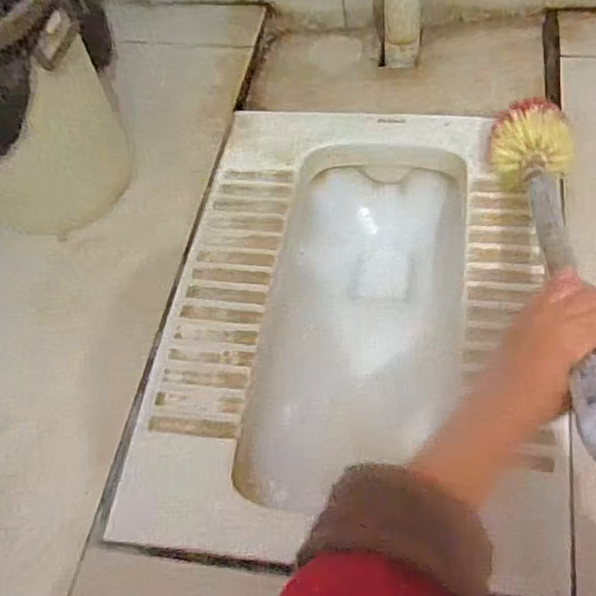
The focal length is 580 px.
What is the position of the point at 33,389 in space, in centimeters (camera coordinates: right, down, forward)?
(-26.4, 9.7, 61.6)

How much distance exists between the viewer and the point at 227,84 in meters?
0.836

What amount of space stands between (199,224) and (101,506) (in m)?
0.322

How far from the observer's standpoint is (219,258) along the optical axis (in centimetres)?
66.9

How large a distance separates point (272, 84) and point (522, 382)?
1.879 feet

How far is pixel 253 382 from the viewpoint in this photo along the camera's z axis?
1.927 ft

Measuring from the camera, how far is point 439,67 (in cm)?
82.4

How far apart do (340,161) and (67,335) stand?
393 millimetres

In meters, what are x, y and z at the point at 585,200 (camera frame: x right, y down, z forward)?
(0.325, -0.108, 0.629)

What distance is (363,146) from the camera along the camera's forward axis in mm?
765

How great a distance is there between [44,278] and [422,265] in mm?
474

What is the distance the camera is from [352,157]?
77.0 centimetres

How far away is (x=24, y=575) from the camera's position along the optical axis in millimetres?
518

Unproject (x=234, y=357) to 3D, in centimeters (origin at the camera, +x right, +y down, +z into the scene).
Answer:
(-6.1, 6.3, 59.6)

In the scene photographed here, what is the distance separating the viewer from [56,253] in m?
0.685

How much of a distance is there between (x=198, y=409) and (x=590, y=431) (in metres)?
0.362

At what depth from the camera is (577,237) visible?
60.8 cm

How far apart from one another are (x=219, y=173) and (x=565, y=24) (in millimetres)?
527
